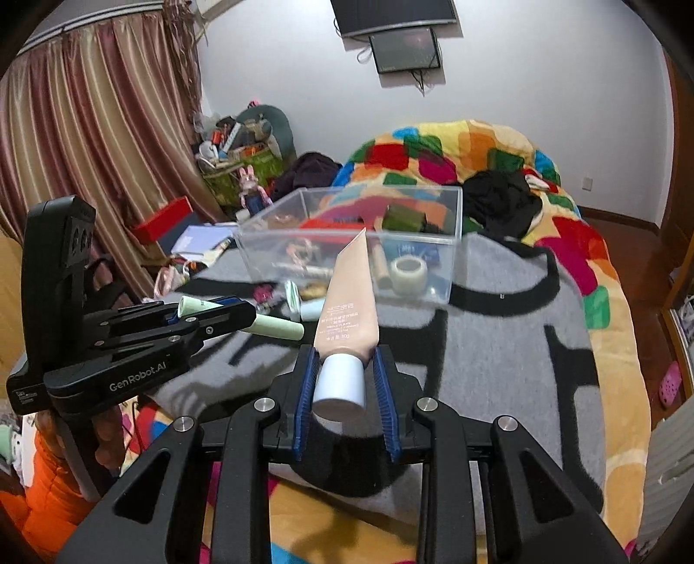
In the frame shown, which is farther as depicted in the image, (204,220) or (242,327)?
(204,220)

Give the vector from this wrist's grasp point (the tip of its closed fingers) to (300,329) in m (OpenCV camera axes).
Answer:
(-0.033, -0.003, 0.080)

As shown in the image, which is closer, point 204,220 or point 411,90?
point 411,90

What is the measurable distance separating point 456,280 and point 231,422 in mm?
270

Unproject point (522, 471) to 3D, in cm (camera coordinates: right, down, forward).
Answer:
(4.5, 4.5, 4.3)

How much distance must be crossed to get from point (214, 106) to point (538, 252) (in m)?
2.525

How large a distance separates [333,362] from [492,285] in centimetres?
22.5

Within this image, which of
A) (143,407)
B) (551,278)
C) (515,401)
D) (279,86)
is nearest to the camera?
(515,401)

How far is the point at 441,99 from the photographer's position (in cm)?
128.9

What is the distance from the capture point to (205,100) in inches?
67.41

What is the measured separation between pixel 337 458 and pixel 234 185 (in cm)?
197.6

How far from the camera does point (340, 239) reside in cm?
25.3

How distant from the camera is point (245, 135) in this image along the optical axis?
65.39 inches

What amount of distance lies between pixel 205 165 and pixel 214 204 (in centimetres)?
32.6

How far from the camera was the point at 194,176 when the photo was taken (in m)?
1.667

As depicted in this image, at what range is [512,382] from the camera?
0.545 ft

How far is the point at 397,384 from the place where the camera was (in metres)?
0.087

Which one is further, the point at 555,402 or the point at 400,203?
the point at 400,203

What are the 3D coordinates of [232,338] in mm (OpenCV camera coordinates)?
(-113, 52, 261)

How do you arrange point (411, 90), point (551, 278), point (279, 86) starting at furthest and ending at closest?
1. point (279, 86)
2. point (411, 90)
3. point (551, 278)

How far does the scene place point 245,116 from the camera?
167.0 cm

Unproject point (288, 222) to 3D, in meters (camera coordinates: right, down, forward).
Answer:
(-0.081, -0.100, 0.399)

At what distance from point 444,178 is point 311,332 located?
76.3 cm

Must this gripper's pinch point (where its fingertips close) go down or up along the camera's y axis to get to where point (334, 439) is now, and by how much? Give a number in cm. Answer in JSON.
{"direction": "down", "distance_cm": 6.4}

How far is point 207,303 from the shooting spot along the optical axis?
0.562 feet

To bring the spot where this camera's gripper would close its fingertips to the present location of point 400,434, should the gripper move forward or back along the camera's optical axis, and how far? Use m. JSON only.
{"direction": "back", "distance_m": 0.063}

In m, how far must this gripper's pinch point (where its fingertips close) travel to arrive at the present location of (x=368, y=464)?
0.076
